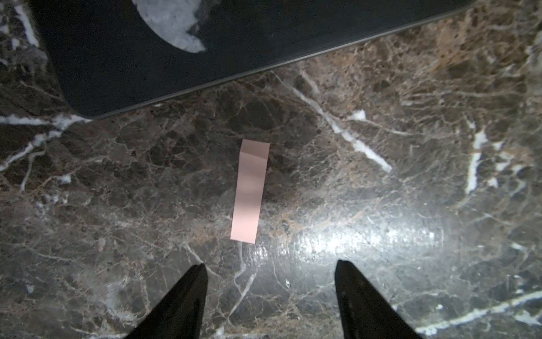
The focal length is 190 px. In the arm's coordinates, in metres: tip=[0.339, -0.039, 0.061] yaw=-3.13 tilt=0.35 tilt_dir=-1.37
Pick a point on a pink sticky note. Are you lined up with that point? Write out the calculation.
Pink sticky note: at (250, 191)
Where the gripper would land: (270, 228)
Error right in the image ≈ -0.015 m
Error up in the image ≈ 0.027 m
Image right, in the arm's axes = (cos(yaw), sin(yaw)) = (cos(-3.13), sin(-3.13)) = (-1.000, -0.012)
Image up, in the arm's axes = (-sin(yaw), cos(yaw)) = (0.012, -1.000)
Move = error right × image right + error up × image up = -0.015 × (-1.000, -0.012) + 0.027 × (0.012, -1.000) = (0.015, -0.027) m
New position = tip + move = (0.339, -0.039) + (0.015, -0.027) = (0.354, -0.066) m
Distance to move = √(0.015² + (-0.027)²) = 0.031 m
Lined up (within 0.02 m)? 0.031 ≥ 0.02, so no
